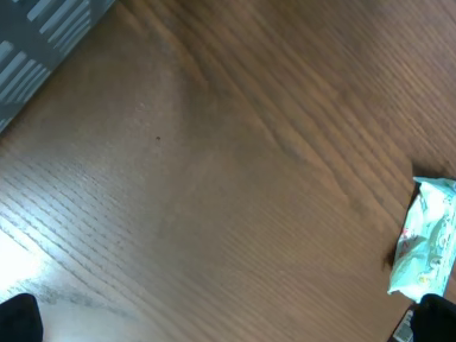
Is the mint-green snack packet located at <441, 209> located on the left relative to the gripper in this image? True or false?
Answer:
False
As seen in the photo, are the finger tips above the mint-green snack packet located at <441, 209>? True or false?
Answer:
False
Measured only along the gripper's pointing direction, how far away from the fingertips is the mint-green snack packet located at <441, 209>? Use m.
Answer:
Roughly 0.22 meters
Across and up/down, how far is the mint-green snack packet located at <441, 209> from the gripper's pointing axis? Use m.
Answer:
Right by 0.19 meters, then down by 0.10 meters
